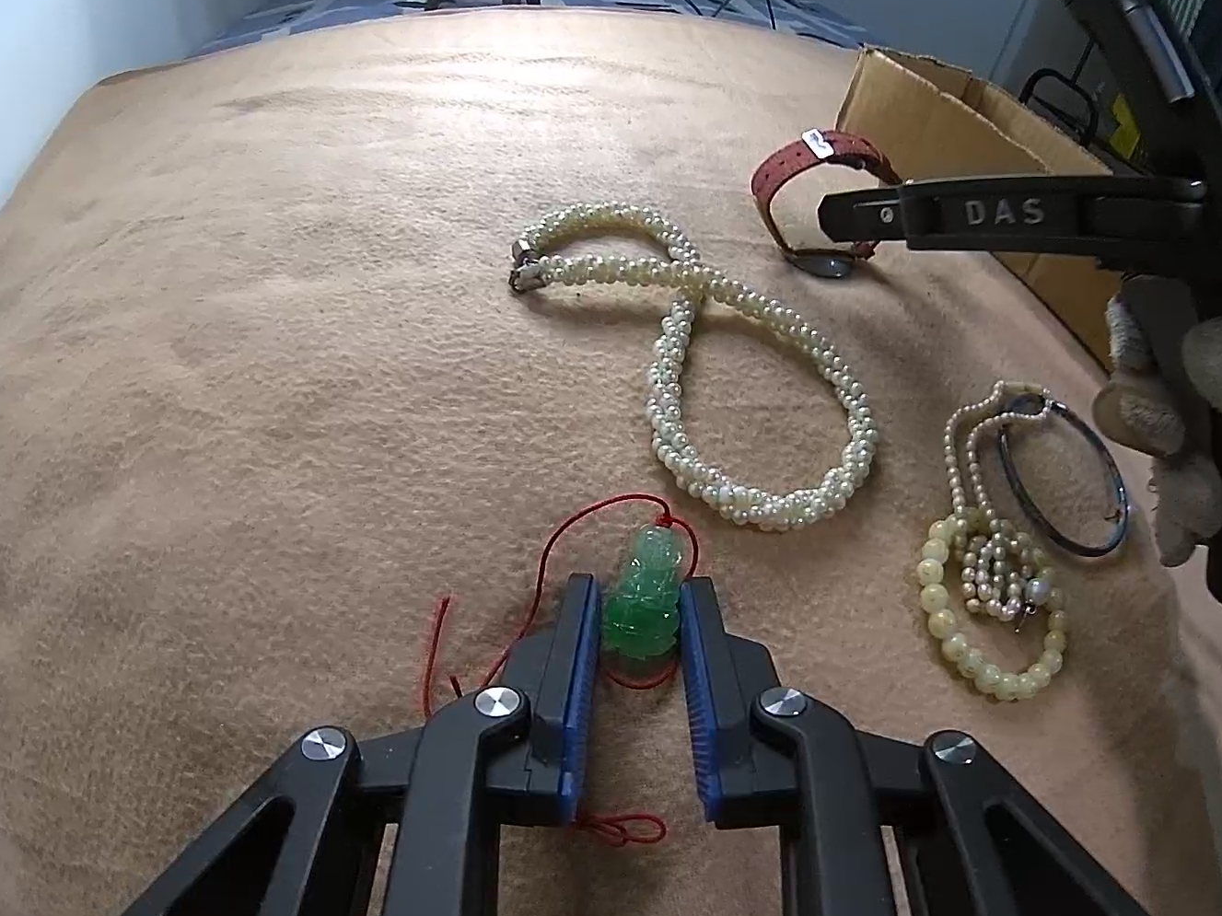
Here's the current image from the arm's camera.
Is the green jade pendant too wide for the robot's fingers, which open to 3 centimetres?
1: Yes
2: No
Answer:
2: No
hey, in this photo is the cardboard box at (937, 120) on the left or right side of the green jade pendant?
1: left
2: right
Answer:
2: right
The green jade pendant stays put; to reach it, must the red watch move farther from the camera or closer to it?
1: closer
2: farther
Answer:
1: closer
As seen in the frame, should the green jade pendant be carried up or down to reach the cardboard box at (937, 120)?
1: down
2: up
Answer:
2: up
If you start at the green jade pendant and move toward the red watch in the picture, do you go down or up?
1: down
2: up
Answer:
2: up
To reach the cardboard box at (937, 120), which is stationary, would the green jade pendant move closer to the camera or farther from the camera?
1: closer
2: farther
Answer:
2: farther
